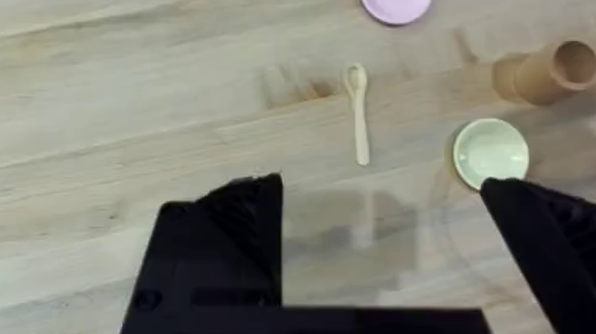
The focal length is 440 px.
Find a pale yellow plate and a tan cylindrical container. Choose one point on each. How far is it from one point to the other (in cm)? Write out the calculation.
Pale yellow plate: at (490, 153), depth ≈ 46.6 cm
Tan cylindrical container: at (555, 74), depth ≈ 42.4 cm
Offset in the image plane ≈ 8.7 cm
Depth offset = 46.6 - 42.4 = 4.2 cm
Straight-line distance = √(offset in the image plane² + depth offset²) = √(8.7² + 4.2²) = 9.7 cm
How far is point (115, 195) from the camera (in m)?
0.447
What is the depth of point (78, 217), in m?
0.442
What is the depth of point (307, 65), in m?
0.475
